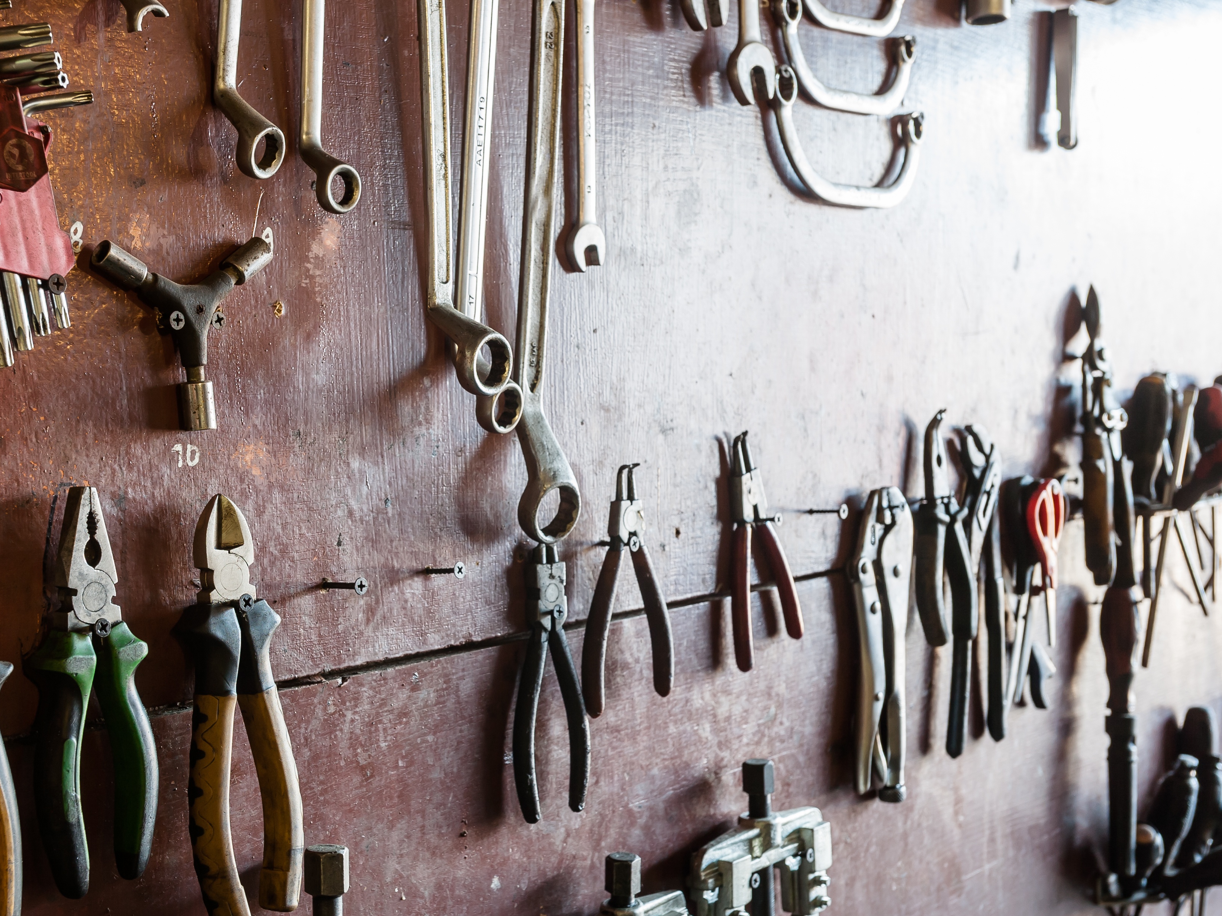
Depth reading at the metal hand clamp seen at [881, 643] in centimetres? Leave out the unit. 115.0
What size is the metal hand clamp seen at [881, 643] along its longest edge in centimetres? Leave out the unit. 19.2
